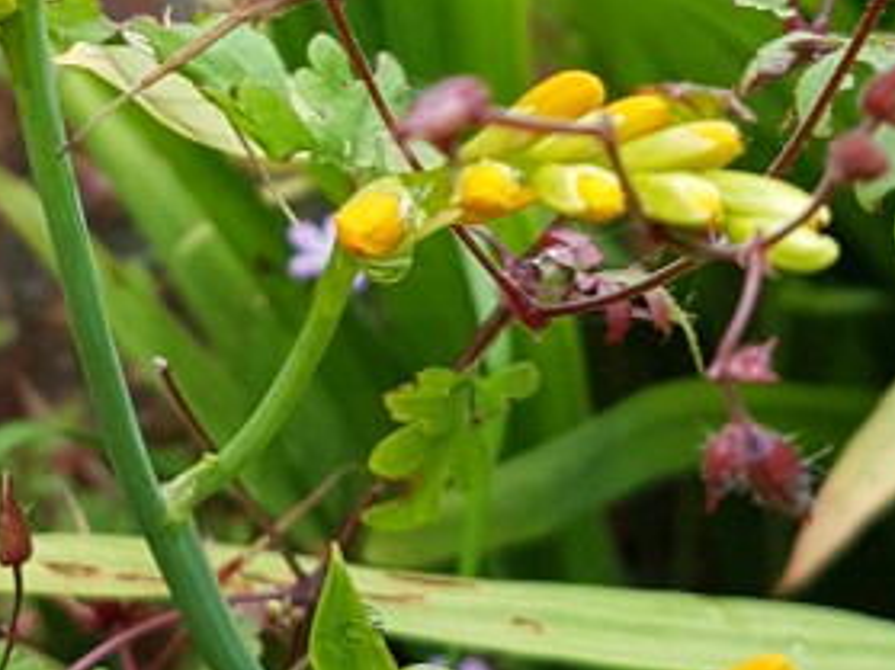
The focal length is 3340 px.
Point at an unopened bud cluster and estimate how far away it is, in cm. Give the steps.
Location: (595, 181)
Endpoints: (364, 187), (826, 213)
Size in the image = sqrt((826 - 364)**2 + (213 - 187)**2) = 463 px
Actual size ~ 5.2 cm
Distance = focal length * actual size / size in the image = 3340 * 5.2 / 463 = 37.5 cm
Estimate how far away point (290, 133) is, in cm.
39.3
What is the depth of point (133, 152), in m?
0.624
